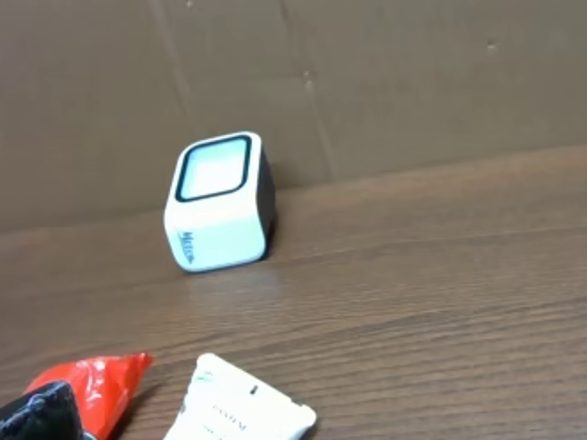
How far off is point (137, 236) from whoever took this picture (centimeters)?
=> 68.2
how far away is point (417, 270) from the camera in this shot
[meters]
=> 0.458
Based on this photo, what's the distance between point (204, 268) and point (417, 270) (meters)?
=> 0.208
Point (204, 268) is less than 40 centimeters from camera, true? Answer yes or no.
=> no
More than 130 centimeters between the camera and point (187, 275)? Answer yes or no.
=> no
